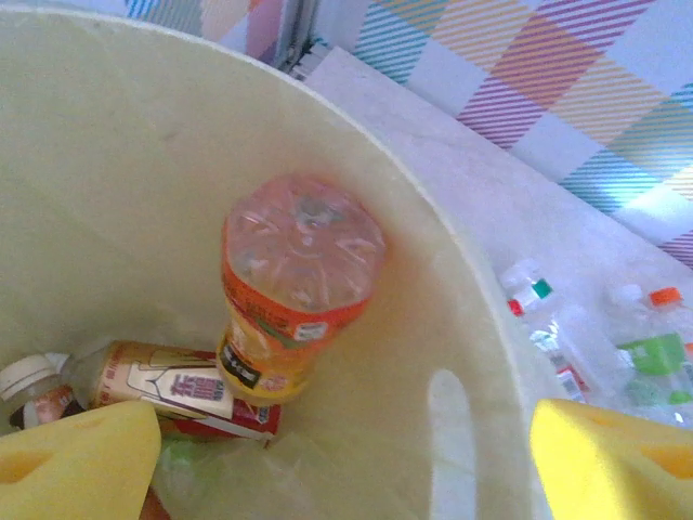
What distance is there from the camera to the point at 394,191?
151mm

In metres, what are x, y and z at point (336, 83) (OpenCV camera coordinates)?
(-0.005, -0.236, 0.564)

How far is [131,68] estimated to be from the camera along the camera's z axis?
0.506ft

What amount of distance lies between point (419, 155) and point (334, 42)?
0.686 feet

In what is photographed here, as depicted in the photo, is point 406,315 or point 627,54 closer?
point 406,315

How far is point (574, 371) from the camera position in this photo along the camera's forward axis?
43.7 cm

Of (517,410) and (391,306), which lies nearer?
(517,410)

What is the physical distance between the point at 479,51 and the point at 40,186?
50.0 cm

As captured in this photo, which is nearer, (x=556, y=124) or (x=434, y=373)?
(x=434, y=373)

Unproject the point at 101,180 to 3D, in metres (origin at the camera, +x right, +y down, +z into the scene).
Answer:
(-0.111, -0.038, 0.197)

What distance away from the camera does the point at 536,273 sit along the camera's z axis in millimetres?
469

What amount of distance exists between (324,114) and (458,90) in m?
0.48

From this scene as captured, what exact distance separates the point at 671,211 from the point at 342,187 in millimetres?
596

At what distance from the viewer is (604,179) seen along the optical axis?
1.875 ft

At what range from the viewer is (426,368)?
164 mm

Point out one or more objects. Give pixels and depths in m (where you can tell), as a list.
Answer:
- beige-and-red-labelled bottle (179,395)
- bin (130,163): 0.192 m
- orange label (270,311): 0.151 m

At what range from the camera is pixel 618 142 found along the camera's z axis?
0.52 metres

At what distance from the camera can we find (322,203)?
162 millimetres
